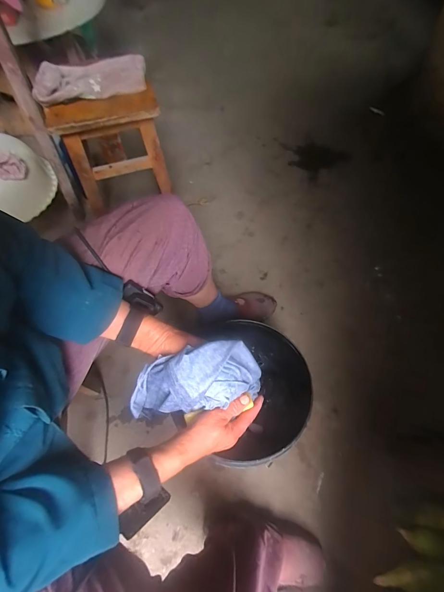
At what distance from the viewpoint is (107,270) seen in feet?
1.474

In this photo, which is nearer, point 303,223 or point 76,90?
point 76,90

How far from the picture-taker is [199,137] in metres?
1.254

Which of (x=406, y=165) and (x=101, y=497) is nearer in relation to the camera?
(x=101, y=497)

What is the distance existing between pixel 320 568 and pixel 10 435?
2.091 ft

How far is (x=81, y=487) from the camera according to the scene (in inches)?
12.34

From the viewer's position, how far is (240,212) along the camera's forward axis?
42.52 inches

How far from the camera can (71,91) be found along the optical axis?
618 mm

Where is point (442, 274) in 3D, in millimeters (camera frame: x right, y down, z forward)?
(691, -67, 942)

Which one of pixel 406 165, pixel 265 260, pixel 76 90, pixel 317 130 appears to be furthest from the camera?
pixel 317 130

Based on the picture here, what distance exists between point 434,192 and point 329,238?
731mm

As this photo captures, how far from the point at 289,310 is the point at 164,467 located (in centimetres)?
61.4

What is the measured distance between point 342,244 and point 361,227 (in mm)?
116

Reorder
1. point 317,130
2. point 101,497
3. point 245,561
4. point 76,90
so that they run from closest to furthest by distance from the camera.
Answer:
point 101,497, point 245,561, point 76,90, point 317,130

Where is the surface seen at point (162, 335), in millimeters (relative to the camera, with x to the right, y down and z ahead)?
(-85, 56, 428)

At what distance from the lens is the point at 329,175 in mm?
1195

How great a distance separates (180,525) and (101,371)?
1.337ft

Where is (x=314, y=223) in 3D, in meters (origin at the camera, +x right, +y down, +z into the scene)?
(0.331, -0.257, 1.068)

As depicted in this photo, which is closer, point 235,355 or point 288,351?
point 235,355

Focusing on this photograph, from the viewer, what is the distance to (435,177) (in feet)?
4.381

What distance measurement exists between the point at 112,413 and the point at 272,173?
3.302ft

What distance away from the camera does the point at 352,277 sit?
3.158 feet

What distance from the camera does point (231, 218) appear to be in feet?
3.494
